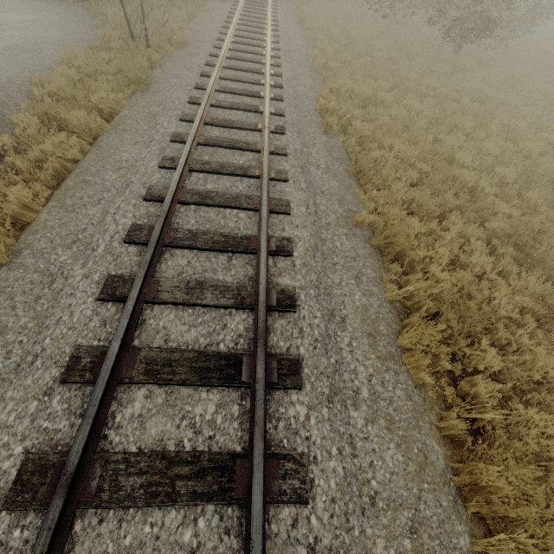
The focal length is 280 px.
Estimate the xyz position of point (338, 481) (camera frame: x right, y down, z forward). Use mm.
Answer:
(597, 1976, 2674)

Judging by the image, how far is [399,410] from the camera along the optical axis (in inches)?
128

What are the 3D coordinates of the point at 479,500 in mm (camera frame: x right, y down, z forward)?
(2211, 2438, 3018)

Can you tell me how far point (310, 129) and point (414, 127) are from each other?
3.69 meters

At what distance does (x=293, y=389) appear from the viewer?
308 cm

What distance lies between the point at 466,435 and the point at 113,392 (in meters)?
4.13

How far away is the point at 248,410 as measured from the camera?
2906mm

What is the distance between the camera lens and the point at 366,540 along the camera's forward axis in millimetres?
2516

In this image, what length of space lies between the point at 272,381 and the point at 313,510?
3.83 feet

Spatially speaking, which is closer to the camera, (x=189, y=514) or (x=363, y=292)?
(x=189, y=514)

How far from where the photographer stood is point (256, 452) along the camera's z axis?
2496 millimetres

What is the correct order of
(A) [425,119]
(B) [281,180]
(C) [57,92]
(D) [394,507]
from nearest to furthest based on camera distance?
(D) [394,507] < (B) [281,180] < (C) [57,92] < (A) [425,119]

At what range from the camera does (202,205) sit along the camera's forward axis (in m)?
4.75

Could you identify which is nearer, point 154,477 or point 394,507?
point 154,477

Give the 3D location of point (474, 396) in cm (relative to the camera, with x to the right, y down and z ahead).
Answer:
(281, 169, 393)

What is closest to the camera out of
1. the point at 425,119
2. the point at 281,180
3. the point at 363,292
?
the point at 363,292

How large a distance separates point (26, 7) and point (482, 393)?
846 inches

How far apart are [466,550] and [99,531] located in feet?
10.9

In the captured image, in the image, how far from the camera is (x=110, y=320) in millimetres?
3305

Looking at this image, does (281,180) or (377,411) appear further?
(281,180)

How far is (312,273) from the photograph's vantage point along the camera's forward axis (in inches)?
166

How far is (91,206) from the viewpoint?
4.62 metres

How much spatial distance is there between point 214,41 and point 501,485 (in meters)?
14.3
